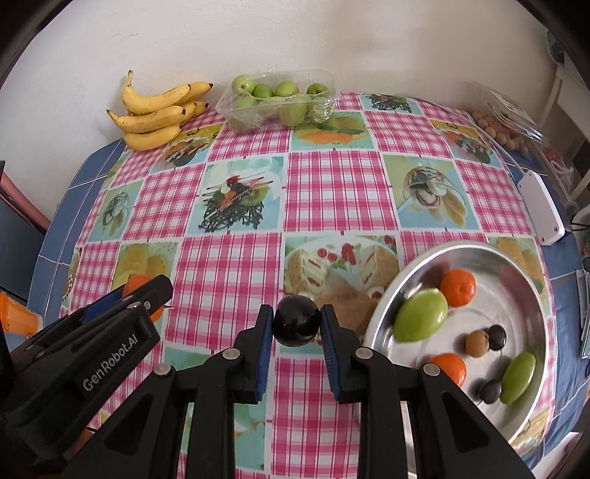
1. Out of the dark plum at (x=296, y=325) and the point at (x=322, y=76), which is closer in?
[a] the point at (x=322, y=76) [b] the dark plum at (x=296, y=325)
b
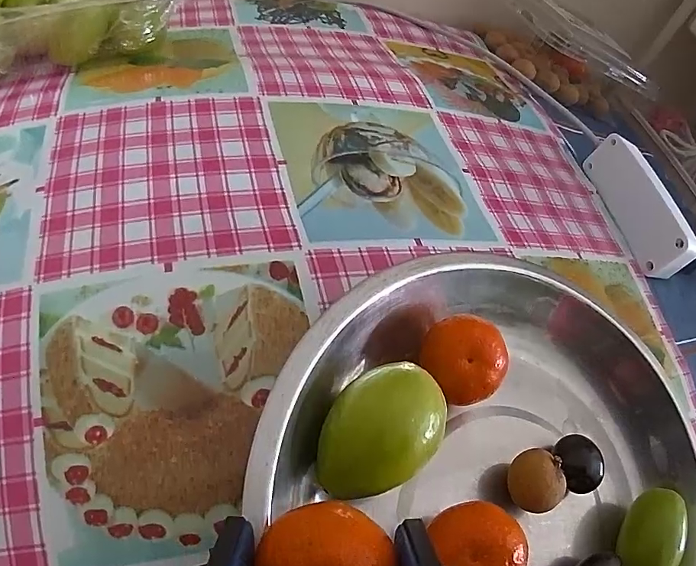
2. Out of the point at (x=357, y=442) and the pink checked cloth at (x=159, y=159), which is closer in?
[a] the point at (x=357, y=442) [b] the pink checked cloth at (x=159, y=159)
a
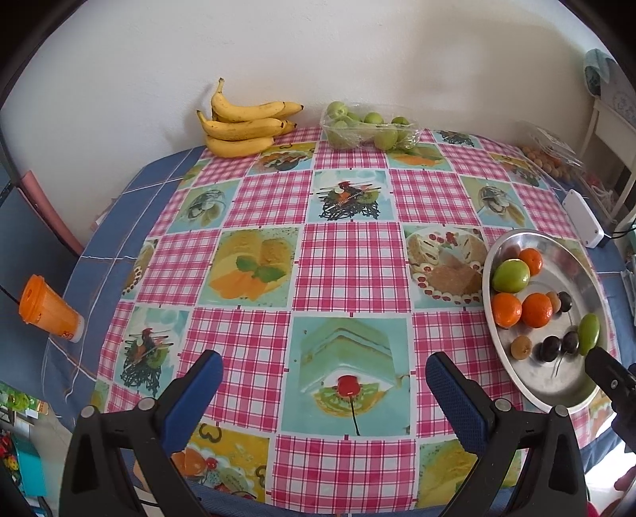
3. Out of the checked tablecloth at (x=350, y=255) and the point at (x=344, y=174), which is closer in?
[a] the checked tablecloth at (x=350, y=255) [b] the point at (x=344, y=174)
a
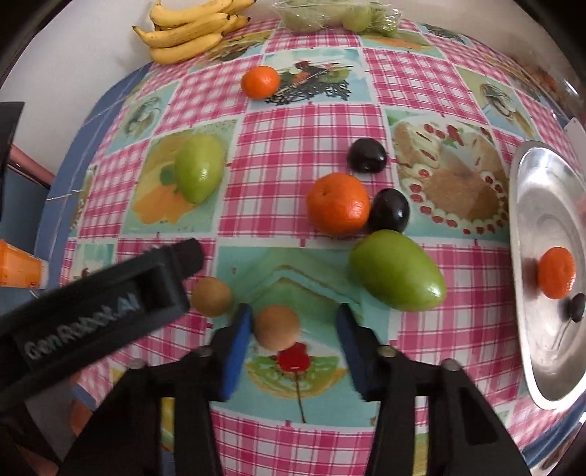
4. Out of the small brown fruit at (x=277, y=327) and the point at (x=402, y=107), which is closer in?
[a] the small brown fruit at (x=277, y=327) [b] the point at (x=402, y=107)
a
